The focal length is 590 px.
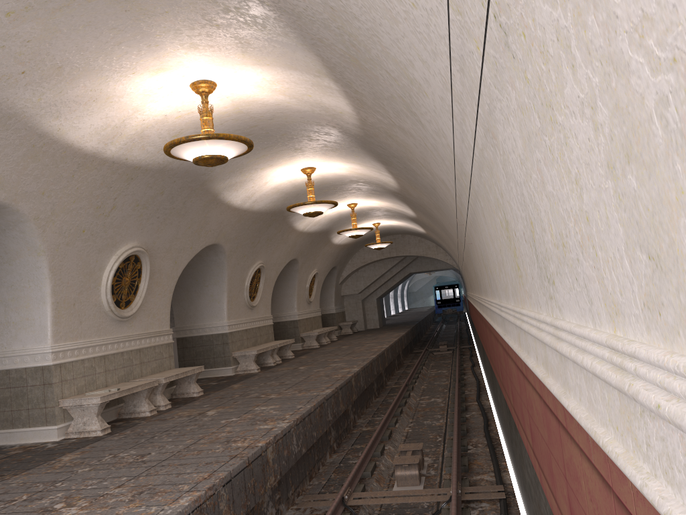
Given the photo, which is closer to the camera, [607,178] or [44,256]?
[607,178]

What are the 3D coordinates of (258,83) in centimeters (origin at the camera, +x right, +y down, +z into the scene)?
(-97, -200, 682)

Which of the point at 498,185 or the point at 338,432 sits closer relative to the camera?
the point at 498,185

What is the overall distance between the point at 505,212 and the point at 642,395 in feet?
5.65

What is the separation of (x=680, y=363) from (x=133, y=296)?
975 centimetres

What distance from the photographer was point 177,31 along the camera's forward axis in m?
5.47

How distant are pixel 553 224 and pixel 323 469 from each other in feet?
25.7

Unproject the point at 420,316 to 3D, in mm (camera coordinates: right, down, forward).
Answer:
(4703, 3604, 36111)

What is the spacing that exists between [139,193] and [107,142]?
1.55 metres

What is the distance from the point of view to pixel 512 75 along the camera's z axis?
4.94ft

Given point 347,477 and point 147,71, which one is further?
point 347,477

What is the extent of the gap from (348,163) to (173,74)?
494 cm

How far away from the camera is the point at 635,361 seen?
987 mm

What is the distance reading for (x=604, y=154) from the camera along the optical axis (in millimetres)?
956

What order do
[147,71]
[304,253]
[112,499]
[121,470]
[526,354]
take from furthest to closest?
[304,253], [147,71], [121,470], [112,499], [526,354]

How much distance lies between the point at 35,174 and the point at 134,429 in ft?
11.4

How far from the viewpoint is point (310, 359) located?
15456 mm

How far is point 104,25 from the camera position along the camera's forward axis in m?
5.22

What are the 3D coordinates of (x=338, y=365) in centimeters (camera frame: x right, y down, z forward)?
(-10, 237, 1301)

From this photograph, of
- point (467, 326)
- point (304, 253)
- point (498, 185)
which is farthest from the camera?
point (467, 326)

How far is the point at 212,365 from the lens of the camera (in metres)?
13.7

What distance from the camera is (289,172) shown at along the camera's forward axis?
11.5 m

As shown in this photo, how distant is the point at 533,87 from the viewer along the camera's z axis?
1.31 m
